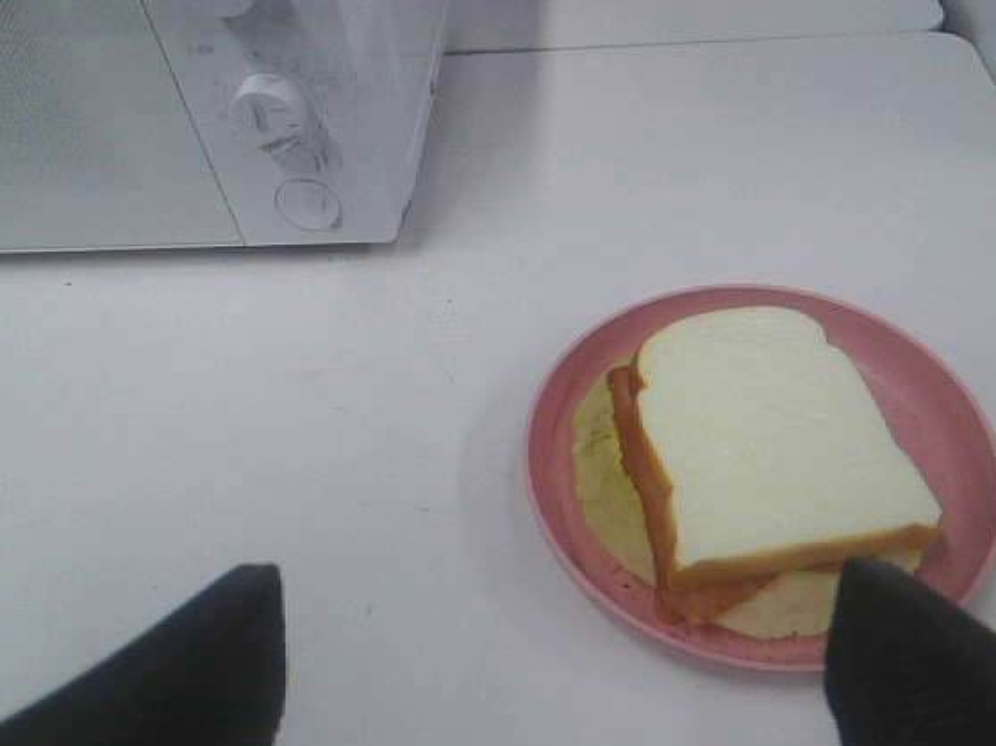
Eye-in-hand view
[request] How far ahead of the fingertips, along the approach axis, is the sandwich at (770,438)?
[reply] 242 millimeters.
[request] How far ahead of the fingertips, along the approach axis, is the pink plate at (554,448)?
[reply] 283 millimeters.
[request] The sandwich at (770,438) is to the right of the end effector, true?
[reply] Yes.
